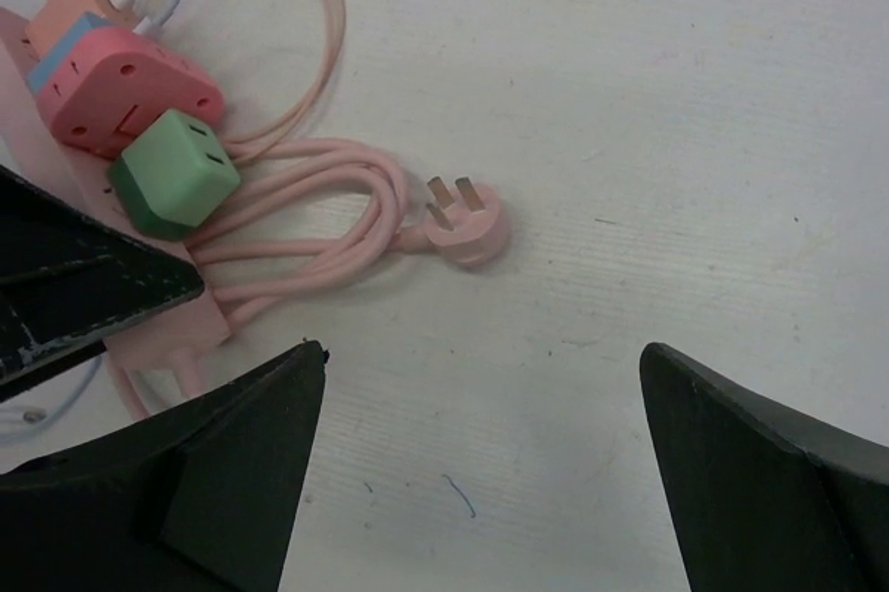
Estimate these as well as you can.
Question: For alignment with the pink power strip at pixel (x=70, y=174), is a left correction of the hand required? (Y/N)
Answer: Y

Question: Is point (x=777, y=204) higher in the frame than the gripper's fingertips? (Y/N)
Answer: Y

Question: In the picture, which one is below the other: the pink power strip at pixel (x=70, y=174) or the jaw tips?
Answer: the jaw tips

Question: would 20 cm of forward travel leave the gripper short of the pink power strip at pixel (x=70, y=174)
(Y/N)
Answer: N

